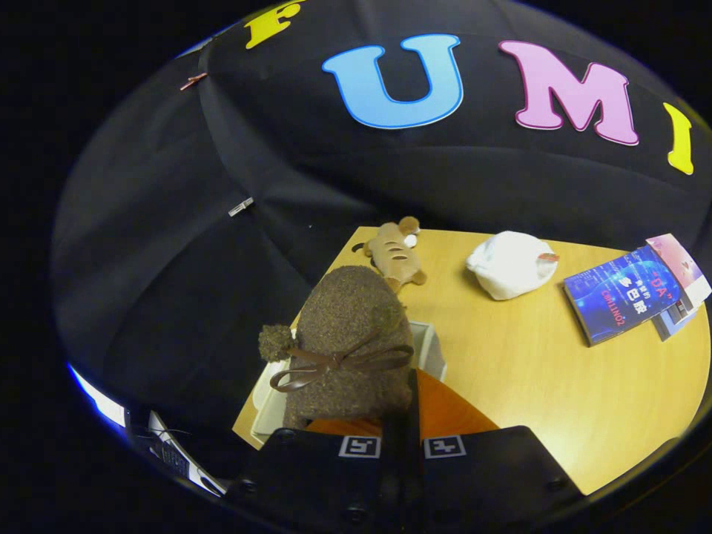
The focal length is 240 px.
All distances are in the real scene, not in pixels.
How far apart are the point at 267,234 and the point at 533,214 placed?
0.927 m

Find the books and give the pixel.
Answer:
(626, 294)

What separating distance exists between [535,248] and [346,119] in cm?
59.1

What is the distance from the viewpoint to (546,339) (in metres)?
0.330

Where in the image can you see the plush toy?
[394,254]

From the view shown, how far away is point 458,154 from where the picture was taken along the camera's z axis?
1.655ft

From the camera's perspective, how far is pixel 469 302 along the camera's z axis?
1.521 ft

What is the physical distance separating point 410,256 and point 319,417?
495mm

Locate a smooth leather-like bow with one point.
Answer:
(338,360)

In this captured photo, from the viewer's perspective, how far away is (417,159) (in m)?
0.568

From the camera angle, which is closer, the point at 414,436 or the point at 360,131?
the point at 414,436

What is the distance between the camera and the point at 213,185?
2.445 feet

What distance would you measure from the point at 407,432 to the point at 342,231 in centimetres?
88.0

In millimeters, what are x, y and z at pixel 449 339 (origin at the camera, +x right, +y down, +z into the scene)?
(175, 159, 420)

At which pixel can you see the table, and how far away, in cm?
[555, 378], 26.8 cm

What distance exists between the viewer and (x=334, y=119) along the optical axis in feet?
1.843

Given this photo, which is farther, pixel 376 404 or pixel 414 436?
pixel 376 404

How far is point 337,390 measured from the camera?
0.105 metres

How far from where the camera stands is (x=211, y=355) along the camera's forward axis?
732 mm

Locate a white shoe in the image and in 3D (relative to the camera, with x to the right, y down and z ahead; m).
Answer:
(511, 263), at (0.275, -0.009, 0.372)

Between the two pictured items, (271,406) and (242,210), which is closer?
(271,406)

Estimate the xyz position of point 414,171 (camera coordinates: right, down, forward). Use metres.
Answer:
(0.147, -0.300, 0.604)

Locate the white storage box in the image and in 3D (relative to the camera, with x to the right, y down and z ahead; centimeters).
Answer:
(429,348), at (8.5, 11.3, 26.6)
